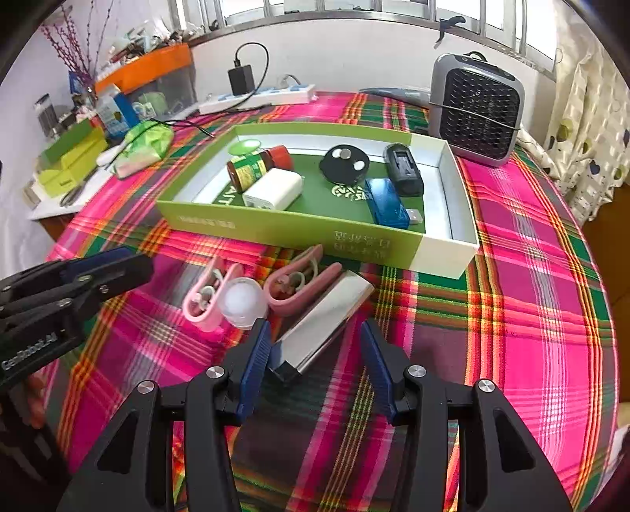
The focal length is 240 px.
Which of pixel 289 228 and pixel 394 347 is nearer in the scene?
pixel 394 347

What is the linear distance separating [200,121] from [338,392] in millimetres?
516

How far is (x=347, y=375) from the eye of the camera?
0.116 meters

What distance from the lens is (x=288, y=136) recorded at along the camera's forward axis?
24.3 cm

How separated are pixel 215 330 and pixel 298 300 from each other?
0.185 ft

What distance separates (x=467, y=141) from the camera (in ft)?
0.700

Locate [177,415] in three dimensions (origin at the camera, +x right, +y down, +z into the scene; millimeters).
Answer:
(-46, 51, 61)

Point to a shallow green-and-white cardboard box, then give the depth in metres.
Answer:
(300,230), 0.149 metres

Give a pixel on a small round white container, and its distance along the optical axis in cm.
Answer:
[241, 301], 12.8 cm

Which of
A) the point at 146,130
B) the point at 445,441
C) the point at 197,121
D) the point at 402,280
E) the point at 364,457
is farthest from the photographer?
the point at 197,121

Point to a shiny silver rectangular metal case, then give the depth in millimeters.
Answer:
(327, 319), 127 millimeters

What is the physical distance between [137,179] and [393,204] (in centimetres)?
34.9

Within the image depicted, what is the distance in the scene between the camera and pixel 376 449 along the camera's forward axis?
0.297ft

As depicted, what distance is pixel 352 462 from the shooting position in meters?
0.088

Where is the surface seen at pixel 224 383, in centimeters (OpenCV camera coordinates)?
(-3.1, 4.1, 7.2)

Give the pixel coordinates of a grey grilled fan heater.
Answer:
(478, 109)

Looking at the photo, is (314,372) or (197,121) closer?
(314,372)

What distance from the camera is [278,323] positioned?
0.137m

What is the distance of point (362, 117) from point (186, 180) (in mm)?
275

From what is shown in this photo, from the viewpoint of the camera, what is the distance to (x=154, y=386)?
0.205 feet

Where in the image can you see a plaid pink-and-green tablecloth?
(531, 244)

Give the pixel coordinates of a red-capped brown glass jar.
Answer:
[252, 167]

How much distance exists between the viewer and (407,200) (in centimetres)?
19.0
